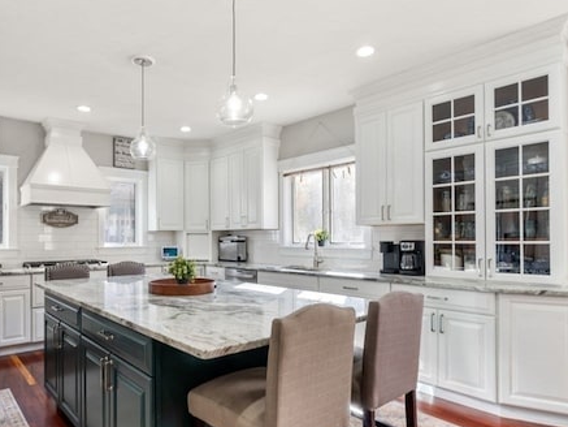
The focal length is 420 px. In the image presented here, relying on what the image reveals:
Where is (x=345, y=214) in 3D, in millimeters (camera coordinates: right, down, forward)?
(667, 16, 4836)

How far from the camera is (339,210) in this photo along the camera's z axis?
4.89 meters

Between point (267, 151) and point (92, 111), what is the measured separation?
6.94ft

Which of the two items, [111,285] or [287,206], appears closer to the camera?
[111,285]

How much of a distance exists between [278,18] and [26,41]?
1.80 meters

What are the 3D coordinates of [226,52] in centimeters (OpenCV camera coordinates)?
(-45, -124, 328)

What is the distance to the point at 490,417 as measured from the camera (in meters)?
3.05

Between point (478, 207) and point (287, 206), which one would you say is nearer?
point (478, 207)

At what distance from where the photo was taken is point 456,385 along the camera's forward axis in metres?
3.22

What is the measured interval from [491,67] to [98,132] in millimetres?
4522

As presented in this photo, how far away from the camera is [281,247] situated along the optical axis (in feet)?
17.7

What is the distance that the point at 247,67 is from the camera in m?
3.56

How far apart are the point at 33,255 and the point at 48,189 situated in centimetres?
93

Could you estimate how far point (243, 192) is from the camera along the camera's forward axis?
5.50m

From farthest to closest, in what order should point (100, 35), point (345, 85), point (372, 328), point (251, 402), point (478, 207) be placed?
point (345, 85) → point (478, 207) → point (100, 35) → point (372, 328) → point (251, 402)

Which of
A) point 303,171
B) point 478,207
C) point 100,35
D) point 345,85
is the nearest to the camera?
point 100,35

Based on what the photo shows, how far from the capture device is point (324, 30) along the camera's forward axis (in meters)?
3.04

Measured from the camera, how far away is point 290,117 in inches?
201

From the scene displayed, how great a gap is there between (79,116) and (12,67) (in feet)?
4.73

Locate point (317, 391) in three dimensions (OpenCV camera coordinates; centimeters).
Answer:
(12, 66, 153)

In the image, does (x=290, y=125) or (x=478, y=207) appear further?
(x=290, y=125)

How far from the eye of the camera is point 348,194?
15.8 ft

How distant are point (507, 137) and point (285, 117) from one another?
8.13 ft
